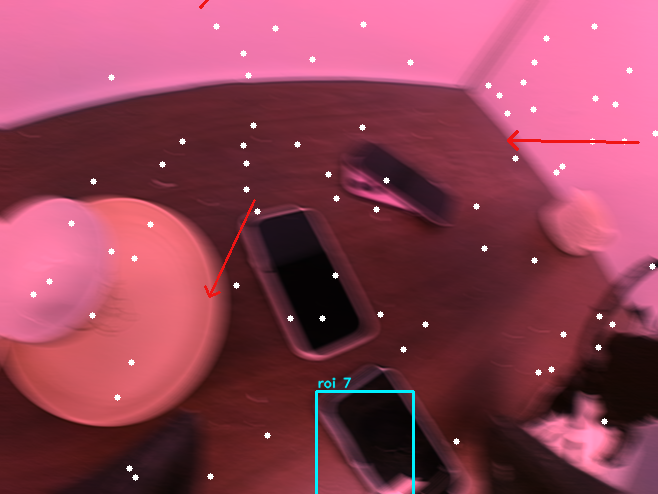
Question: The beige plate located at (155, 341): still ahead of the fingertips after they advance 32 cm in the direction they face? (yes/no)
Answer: No.

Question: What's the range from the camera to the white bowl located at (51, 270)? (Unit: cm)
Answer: That's 22.0 cm.

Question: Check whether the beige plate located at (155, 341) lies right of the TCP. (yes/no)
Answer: No.

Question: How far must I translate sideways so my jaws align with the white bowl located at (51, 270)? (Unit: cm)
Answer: 24.1 cm left, roughly.

